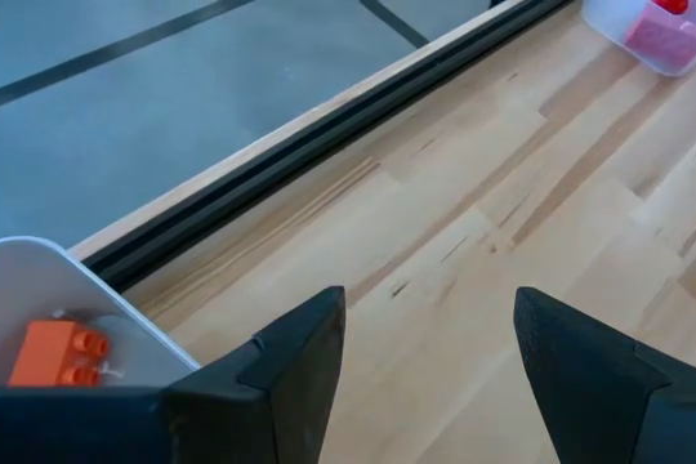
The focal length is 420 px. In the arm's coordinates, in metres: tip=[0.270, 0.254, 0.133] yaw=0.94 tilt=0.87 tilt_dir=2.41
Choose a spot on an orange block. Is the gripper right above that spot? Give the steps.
Orange block: at (65, 348)
Going straight down, the gripper lands at: (387, 398)
Offset right in the image ≈ -0.160 m
Offset up in the image ≈ 0.013 m
Image right, in the arm's axes = (cos(yaw), sin(yaw)) = (cos(0.94), sin(0.94)) = (0.590, 0.808)
Image up, in the arm's axes = (-sin(yaw), cos(yaw)) = (-0.808, 0.590)
Move = offset right × image right + offset up × image up = -0.160 × (0.590, 0.808) + 0.013 × (-0.808, 0.590) = (-0.105, -0.122) m
Target = tip + move = (0.270, 0.254) + (-0.105, -0.122) = (0.165, 0.132) m
Length of the move = √((-0.105)² + (-0.122)²) = 0.161 m
Lined up (within 0.02 m)? 0.161 ≥ 0.02, so no
